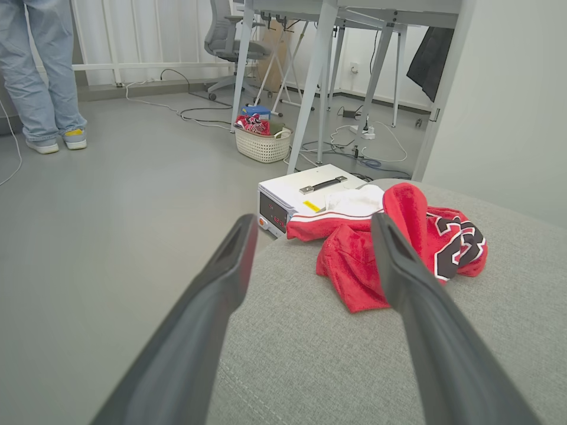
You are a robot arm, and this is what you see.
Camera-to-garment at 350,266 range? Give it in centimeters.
29.2 cm
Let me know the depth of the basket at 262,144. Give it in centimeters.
140.0 cm
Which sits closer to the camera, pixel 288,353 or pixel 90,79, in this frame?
Pixel 288,353
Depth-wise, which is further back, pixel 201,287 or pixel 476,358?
Pixel 201,287
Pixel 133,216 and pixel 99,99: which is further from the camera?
Pixel 99,99
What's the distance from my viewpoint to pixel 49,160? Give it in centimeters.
143.9 cm
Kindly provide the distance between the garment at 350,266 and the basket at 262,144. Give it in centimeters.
118.5 cm
